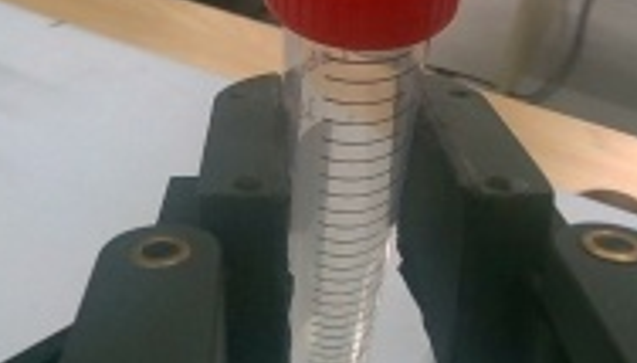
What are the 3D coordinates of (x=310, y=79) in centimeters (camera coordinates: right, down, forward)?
(-0.1, -1.1, 7.6)

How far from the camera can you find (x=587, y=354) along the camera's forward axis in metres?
0.07

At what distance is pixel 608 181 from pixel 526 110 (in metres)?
0.07

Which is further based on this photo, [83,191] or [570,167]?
[570,167]

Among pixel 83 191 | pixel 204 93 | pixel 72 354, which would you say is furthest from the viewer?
pixel 204 93

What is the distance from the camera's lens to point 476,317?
84mm

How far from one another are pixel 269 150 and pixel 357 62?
1.8cm

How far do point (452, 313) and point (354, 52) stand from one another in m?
0.03

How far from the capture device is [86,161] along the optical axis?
0.36m

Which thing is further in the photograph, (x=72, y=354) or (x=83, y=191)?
(x=83, y=191)

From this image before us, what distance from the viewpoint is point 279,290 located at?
0.269ft

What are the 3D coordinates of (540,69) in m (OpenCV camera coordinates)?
(0.518, -0.264, 1.735)

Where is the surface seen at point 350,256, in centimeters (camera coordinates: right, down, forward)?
(0.4, 1.0, 9.7)

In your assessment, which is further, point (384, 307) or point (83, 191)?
point (83, 191)

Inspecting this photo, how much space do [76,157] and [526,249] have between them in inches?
12.47

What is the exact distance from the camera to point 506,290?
0.08 meters

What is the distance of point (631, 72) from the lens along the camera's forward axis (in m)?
1.78

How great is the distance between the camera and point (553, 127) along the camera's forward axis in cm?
45.2

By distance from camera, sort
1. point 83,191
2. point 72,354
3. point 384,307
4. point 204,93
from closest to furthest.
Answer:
1. point 72,354
2. point 384,307
3. point 83,191
4. point 204,93

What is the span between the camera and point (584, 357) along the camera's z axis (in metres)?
0.07

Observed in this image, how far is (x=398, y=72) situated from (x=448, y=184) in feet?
0.05

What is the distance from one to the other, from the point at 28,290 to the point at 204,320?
0.26 m

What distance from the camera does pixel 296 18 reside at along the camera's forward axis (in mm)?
70
